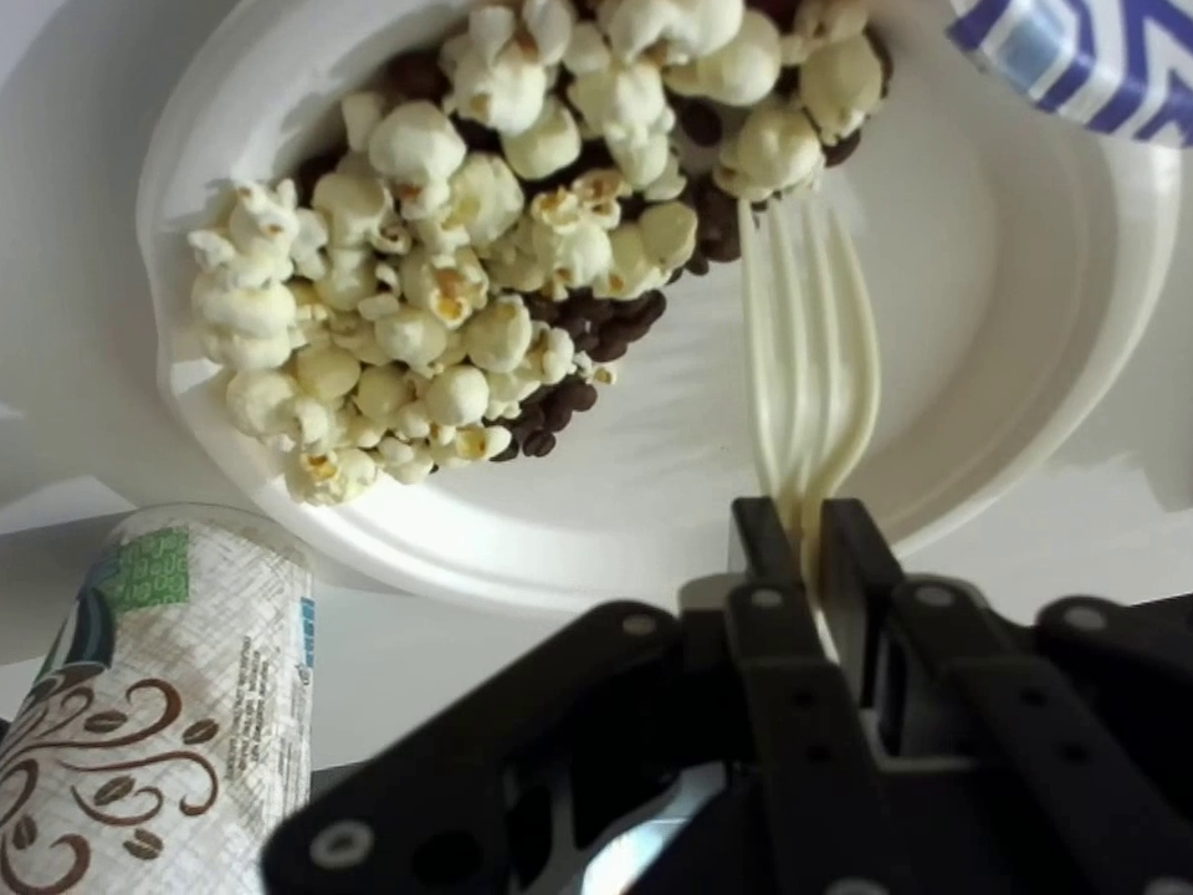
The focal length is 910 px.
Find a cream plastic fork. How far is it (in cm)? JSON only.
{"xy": [812, 361], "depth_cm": 17.0}
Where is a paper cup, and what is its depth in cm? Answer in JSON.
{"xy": [122, 732], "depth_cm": 21.1}
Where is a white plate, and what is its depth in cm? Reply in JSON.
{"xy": [583, 527], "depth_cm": 28.3}
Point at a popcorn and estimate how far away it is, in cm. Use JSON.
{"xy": [423, 325], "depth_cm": 18.1}
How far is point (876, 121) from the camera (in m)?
0.18
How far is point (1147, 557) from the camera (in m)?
0.33
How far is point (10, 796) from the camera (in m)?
0.20
